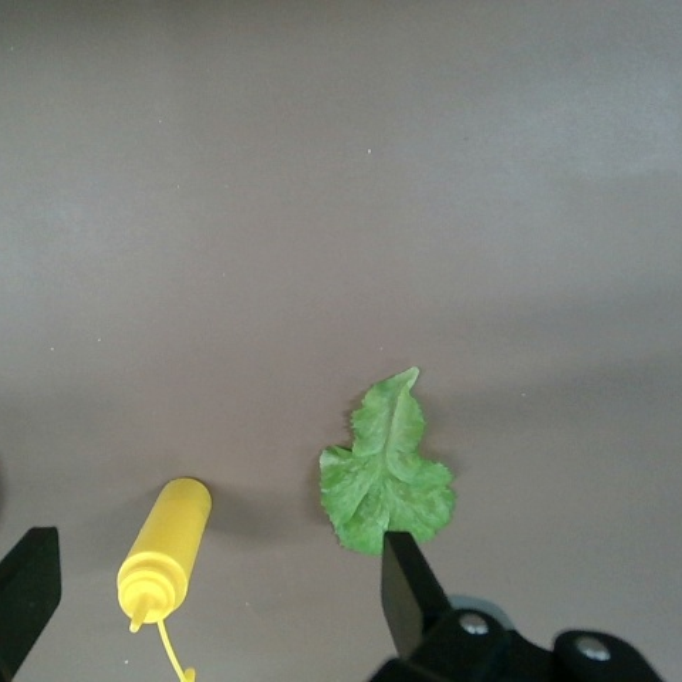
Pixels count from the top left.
shift to point the jaws at the yellow squeeze bottle at pixel (152, 578): 2.3 inches to the left and 4.5 inches down
the leaf at pixel (380, 489) side relative to gripper (left/right): Right
fingertip plane to the leaf at pixel (380, 489): 12.0 inches
